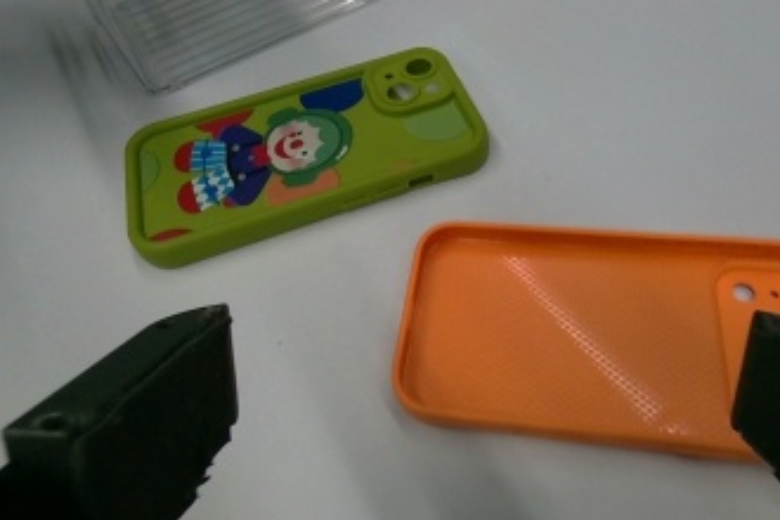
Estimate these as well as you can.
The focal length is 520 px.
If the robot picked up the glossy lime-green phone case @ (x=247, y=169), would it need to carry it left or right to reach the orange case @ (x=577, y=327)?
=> right
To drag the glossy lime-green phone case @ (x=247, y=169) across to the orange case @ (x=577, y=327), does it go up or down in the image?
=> down
